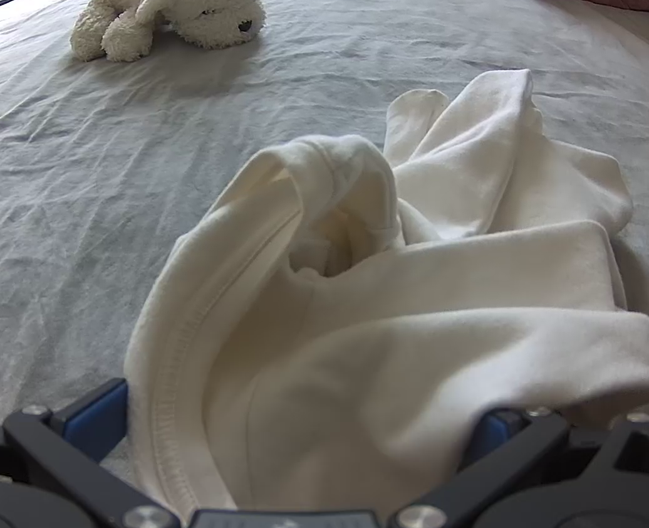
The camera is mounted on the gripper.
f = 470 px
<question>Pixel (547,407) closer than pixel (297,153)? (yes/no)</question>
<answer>yes</answer>
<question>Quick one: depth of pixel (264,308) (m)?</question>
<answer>approximately 0.15 metres</answer>
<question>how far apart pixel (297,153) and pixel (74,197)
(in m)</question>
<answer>approximately 0.25 metres</answer>
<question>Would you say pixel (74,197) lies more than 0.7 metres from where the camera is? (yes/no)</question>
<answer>no</answer>
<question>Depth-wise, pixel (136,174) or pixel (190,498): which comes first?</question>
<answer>pixel (190,498)</answer>
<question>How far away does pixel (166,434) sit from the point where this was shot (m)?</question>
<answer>approximately 0.13 metres</answer>
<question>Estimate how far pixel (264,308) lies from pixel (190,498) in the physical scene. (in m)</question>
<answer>approximately 0.06 metres</answer>
